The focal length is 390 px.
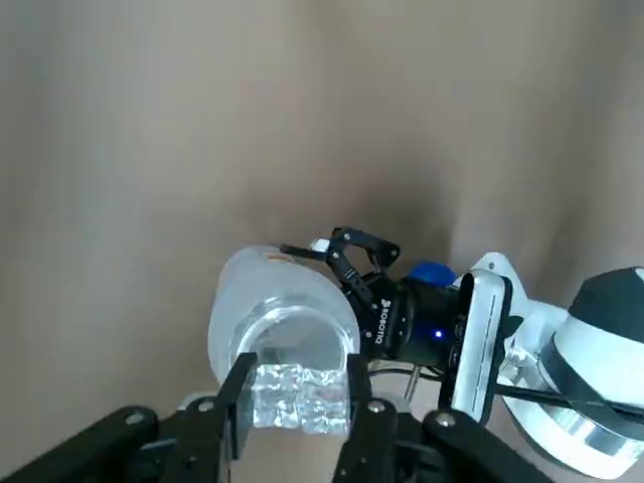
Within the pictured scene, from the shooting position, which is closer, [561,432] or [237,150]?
[561,432]

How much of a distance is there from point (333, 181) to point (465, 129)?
177 mm

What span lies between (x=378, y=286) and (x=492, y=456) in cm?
24.2

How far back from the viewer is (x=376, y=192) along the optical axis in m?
0.446

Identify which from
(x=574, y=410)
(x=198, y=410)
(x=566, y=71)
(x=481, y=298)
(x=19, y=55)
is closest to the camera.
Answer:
(x=198, y=410)

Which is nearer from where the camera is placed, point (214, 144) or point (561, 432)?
point (561, 432)

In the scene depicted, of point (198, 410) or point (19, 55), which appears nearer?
point (198, 410)

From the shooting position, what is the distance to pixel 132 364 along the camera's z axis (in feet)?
1.293

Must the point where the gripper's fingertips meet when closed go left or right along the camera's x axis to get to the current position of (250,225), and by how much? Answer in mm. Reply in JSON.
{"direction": "left", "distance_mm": 70}

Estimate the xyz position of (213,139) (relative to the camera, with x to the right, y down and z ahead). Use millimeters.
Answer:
(-113, -111, 401)

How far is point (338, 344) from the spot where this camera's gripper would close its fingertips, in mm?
48

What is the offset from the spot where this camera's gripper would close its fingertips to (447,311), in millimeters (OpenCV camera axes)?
(110, 2, 165)

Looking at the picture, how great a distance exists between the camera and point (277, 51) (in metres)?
0.411

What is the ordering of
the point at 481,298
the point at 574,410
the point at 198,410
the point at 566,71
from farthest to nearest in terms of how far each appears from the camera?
the point at 566,71 → the point at 574,410 → the point at 481,298 → the point at 198,410

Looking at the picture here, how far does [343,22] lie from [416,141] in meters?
0.153

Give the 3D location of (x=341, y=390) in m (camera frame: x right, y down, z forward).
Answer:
(0.006, 0.051, 0.139)

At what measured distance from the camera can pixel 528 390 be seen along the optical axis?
30.8 cm

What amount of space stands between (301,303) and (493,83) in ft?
1.367

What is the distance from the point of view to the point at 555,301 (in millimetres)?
514

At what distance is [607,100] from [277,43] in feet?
1.437

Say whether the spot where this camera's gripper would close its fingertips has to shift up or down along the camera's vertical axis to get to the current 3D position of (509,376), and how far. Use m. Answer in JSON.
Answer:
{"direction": "down", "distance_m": 0.062}

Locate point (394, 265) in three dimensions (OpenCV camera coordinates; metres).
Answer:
(0.083, 0.021, 0.457)

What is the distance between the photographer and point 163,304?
0.399 m

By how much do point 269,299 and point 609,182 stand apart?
53.5 centimetres

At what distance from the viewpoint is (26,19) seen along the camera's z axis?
1.172 feet

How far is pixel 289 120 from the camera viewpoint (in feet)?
1.371

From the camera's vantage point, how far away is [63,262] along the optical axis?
37.5cm
